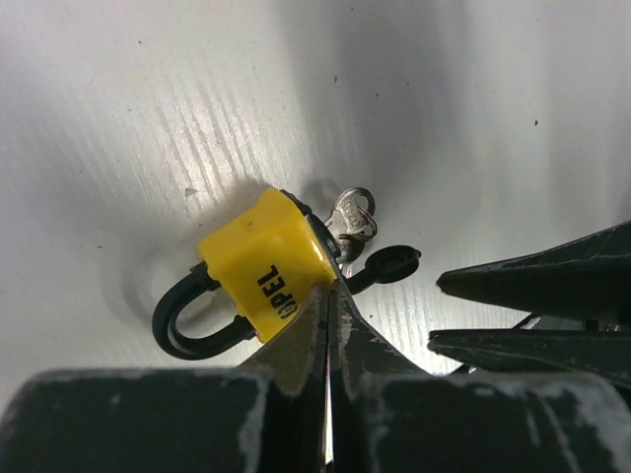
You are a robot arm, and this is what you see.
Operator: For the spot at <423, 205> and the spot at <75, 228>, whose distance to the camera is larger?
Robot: The spot at <423, 205>.
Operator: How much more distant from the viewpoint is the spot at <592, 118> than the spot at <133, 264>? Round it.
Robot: About 0.11 meters.
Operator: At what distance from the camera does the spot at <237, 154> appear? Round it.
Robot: About 0.15 meters.
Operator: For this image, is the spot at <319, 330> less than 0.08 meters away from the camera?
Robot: No.
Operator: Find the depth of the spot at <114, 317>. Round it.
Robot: About 0.14 meters.
